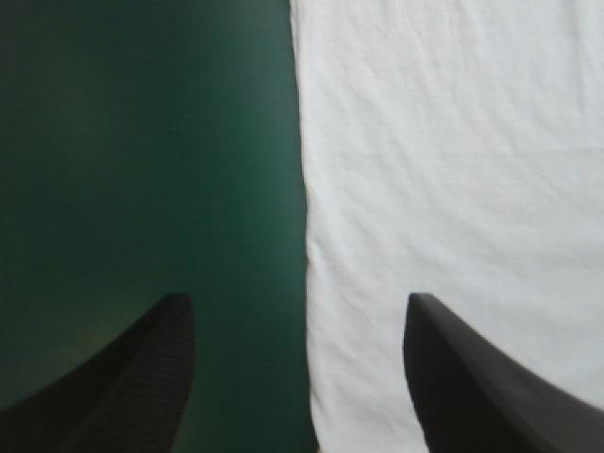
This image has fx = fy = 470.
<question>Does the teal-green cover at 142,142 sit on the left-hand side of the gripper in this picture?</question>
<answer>Yes.</answer>
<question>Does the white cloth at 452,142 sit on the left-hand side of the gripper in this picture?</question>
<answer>No.</answer>
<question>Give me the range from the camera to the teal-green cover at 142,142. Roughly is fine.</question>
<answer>33 cm.</answer>
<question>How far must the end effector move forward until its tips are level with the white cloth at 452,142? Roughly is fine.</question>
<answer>21 cm.</answer>
